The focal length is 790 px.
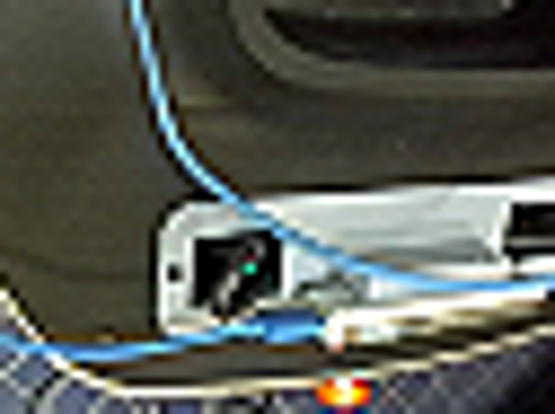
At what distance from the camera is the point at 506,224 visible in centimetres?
37.1

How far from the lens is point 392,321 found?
1.103 ft

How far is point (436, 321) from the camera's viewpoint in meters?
0.355

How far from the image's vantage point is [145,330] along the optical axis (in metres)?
0.297

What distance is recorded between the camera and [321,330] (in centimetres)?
30.0

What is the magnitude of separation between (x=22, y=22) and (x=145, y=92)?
0.159 ft

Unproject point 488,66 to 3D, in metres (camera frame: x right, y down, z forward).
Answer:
(0.079, -0.053, 0.316)

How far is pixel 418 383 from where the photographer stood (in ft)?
3.137

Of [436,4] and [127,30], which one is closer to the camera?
[127,30]

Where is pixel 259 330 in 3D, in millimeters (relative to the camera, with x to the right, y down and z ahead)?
(-7, 46, 296)

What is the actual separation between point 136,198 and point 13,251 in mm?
48

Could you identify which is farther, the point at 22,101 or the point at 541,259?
the point at 541,259

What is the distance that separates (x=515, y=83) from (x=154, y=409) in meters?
0.556

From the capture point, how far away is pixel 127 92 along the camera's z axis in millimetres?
266

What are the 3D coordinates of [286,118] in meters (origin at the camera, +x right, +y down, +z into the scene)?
(0.002, -0.033, 0.298)

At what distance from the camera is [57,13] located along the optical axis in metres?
0.245

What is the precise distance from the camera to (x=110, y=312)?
0.946 ft

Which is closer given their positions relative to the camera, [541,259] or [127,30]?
[127,30]

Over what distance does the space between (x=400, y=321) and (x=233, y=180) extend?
0.332 ft

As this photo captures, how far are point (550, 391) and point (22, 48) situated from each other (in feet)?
3.318

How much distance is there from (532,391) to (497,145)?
31.87 inches
